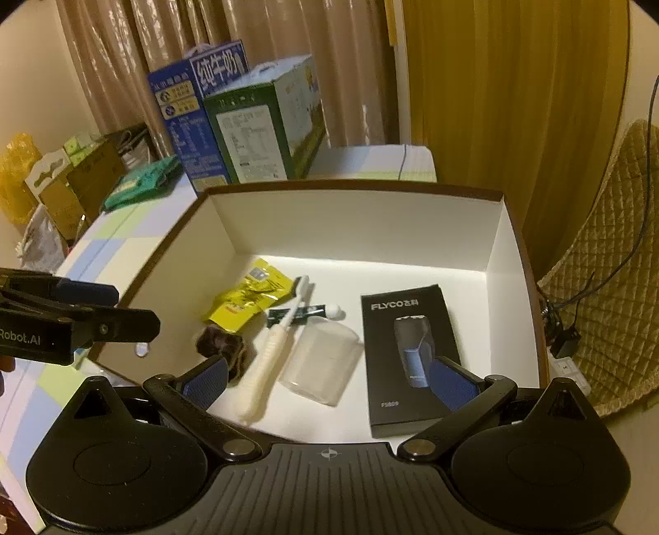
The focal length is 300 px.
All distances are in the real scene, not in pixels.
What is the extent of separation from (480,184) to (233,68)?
56.9 cm

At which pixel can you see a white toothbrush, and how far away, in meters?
[268,358], 0.296 meters

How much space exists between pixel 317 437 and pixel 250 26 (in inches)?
60.19

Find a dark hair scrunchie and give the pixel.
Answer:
[218,343]

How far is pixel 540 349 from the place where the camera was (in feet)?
0.509

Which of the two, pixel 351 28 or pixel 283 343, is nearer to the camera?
pixel 283 343

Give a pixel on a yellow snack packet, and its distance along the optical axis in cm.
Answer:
(246, 300), 34.5 cm

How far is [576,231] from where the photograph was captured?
2.006 feet

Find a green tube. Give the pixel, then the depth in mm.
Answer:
[304, 312], 326 mm

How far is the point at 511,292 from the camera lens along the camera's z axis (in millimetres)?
226

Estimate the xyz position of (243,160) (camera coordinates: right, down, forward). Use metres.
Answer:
(-0.140, -0.209, 0.475)

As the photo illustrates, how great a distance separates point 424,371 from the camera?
227 mm

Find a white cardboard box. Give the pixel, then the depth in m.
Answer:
[354, 222], 0.330 m

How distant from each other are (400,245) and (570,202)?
58.4cm

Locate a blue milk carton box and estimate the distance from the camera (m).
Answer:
[193, 110], 0.407 m

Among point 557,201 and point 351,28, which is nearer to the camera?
point 557,201

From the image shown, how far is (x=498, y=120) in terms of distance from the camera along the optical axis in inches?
18.71

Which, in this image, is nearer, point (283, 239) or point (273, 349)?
point (273, 349)

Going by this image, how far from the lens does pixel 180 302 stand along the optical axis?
31.8 cm

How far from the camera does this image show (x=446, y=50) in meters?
0.399

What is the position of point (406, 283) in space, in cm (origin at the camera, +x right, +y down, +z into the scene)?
(9.1, -0.2, 34.5)

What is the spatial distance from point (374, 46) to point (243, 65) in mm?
809

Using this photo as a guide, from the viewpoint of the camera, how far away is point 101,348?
214 mm
